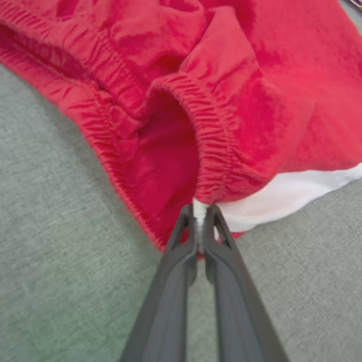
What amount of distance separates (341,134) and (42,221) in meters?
0.190

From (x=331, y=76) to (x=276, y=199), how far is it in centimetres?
12.6

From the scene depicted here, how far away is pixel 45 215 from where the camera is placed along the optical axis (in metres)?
0.121

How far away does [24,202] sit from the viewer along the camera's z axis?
122 mm

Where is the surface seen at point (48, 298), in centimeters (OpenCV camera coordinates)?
(-5.6, 5.0, 10.7)

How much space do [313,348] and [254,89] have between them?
0.141m

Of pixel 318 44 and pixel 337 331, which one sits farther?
pixel 318 44

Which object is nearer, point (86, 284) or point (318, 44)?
point (86, 284)

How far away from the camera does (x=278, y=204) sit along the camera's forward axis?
15.1 centimetres

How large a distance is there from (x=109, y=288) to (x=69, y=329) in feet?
0.069

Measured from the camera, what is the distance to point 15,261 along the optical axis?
111 millimetres

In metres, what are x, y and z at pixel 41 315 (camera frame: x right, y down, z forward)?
(-0.057, 0.055, 0.104)

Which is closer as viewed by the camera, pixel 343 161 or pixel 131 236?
pixel 131 236

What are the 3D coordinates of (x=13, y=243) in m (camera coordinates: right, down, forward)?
(-0.075, 0.028, 0.114)

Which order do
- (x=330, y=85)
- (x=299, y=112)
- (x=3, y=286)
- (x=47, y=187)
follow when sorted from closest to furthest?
(x=3, y=286) → (x=47, y=187) → (x=299, y=112) → (x=330, y=85)

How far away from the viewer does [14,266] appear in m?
0.110

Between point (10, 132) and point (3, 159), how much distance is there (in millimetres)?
19

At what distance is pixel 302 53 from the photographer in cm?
19.4

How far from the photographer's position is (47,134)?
14.1cm

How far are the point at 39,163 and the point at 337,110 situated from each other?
20.0cm

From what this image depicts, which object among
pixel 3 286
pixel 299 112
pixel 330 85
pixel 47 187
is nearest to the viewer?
pixel 3 286

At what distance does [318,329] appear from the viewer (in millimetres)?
121

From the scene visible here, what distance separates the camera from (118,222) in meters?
0.126
